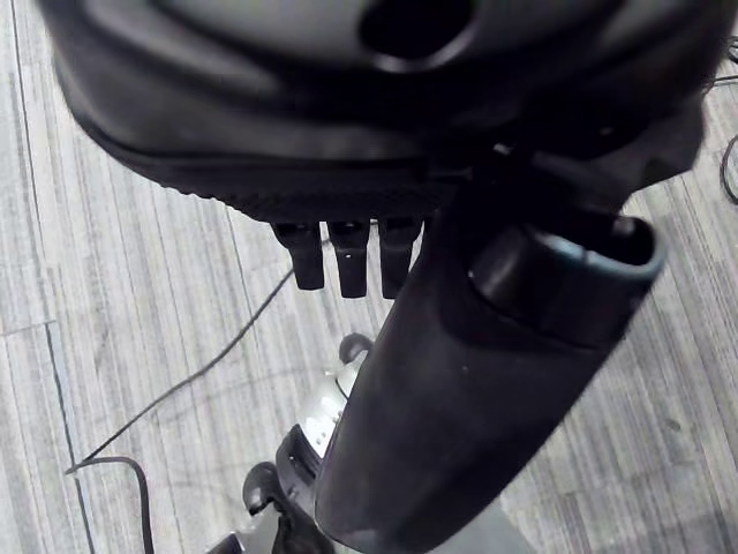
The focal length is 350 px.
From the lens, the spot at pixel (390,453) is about 89 mm away.
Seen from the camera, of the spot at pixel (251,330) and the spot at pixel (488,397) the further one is the spot at pixel (251,330).
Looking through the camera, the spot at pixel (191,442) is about 591 mm away.
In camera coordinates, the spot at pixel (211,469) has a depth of 589 mm.
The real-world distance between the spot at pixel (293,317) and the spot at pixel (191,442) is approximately 266 mm.
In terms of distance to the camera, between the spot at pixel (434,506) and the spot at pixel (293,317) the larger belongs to the spot at pixel (293,317).
